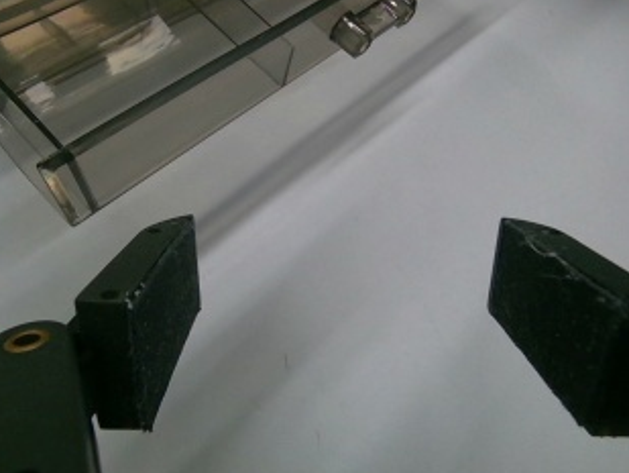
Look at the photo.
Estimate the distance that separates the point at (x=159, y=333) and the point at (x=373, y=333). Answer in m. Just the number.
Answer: 0.086
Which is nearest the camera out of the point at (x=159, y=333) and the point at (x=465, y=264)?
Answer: point at (x=159, y=333)
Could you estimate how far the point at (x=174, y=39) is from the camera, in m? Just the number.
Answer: 0.190
